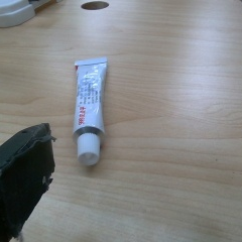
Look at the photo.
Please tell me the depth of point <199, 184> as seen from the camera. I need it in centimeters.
13.3cm
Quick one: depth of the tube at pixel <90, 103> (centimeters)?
16.9cm
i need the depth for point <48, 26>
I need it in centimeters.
33.4cm
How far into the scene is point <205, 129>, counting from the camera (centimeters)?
16.5cm
